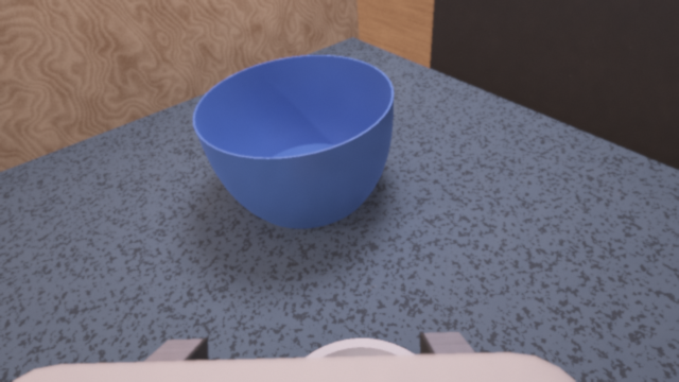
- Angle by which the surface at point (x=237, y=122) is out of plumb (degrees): 9
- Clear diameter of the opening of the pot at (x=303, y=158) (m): 0.145
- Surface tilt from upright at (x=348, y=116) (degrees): 15
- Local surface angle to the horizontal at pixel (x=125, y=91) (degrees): 90
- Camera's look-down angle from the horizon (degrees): 42
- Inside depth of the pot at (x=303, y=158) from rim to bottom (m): 0.082
